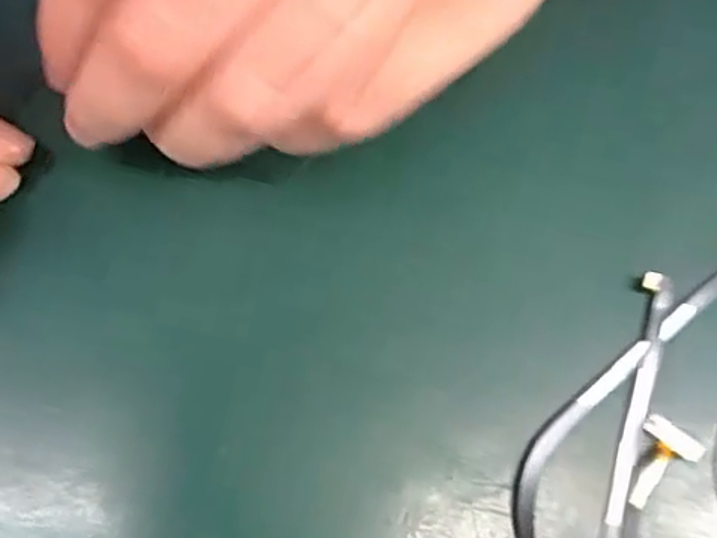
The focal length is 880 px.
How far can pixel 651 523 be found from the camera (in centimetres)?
17.4

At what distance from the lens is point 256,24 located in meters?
0.14

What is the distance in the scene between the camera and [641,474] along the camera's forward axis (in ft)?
0.58

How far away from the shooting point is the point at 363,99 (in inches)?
5.88

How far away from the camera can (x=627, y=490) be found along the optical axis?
175 mm

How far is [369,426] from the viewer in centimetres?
53.3

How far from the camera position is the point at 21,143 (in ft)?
0.58

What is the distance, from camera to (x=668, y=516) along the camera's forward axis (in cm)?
17.5

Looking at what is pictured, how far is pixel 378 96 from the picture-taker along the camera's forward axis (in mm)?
150
